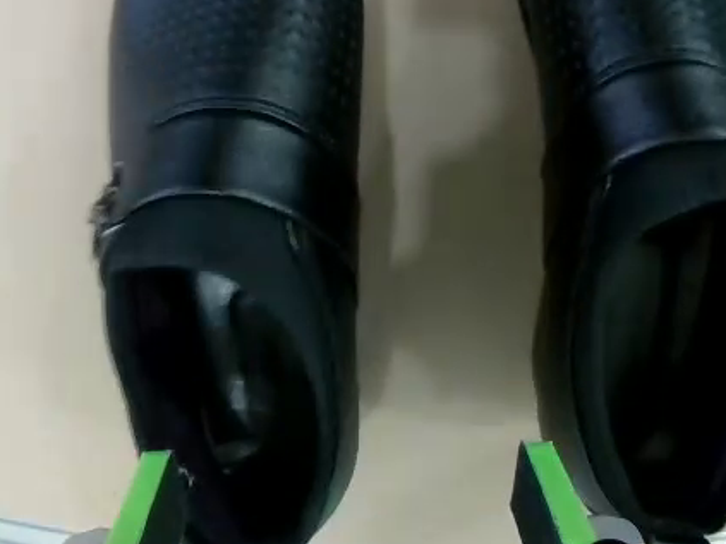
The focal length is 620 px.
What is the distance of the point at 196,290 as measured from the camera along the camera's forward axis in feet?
0.569

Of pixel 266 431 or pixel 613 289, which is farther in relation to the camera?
pixel 266 431

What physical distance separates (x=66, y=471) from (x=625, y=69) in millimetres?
302

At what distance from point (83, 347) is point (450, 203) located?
6.73 inches

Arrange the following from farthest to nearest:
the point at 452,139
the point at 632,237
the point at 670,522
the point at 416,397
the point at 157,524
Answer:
the point at 416,397, the point at 452,139, the point at 670,522, the point at 632,237, the point at 157,524

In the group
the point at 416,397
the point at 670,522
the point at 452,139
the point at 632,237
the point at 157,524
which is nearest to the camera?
the point at 157,524

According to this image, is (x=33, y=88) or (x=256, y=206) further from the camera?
(x=33, y=88)

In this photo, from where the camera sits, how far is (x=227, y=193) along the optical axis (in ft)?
0.458

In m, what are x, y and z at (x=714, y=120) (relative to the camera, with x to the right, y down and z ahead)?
(0.082, -0.035, 0.126)

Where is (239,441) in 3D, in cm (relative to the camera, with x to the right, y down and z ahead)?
(-3.8, 5.3, 18.6)

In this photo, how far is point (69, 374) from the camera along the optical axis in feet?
0.866

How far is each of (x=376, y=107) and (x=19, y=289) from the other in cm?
17.6

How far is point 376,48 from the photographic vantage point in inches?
8.32

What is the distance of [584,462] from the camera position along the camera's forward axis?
0.546 feet

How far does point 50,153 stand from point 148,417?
0.421 ft

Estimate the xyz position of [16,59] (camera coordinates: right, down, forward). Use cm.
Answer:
(-14.2, -8.9, 21.9)

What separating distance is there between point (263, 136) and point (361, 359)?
12.5 centimetres

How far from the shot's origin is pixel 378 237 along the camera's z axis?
0.233 meters

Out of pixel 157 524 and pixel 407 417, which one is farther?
pixel 407 417

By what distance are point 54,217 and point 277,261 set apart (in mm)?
150

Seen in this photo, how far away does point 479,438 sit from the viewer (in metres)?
0.258

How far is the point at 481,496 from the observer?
268 millimetres

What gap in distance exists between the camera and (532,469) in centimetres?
12.4
